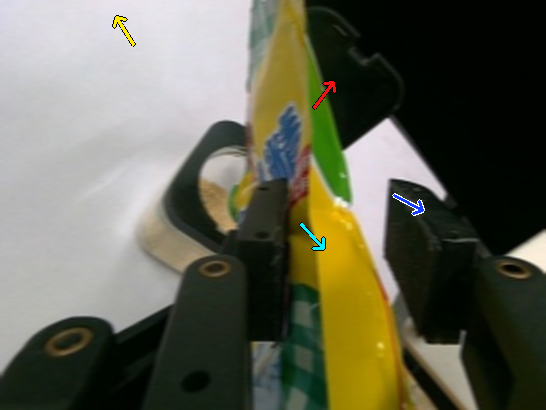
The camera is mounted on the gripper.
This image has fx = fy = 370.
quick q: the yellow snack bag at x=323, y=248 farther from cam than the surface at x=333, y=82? No
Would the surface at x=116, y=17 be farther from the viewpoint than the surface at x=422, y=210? Yes
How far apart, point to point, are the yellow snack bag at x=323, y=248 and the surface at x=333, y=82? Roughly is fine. 14 centimetres
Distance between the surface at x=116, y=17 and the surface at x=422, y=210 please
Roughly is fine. 31 centimetres
